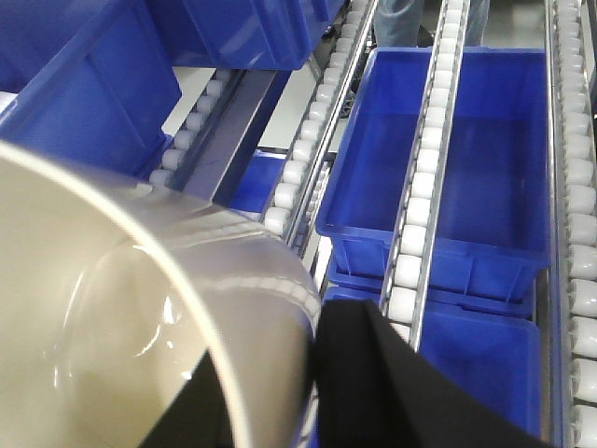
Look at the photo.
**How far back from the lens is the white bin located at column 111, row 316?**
The depth is 6.2 in.

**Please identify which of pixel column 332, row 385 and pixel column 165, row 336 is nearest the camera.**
Closer: pixel column 332, row 385

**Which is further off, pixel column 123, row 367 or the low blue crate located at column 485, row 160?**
It would be the low blue crate located at column 485, row 160.

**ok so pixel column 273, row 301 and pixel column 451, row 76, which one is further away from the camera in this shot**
Pixel column 451, row 76, I'd say.

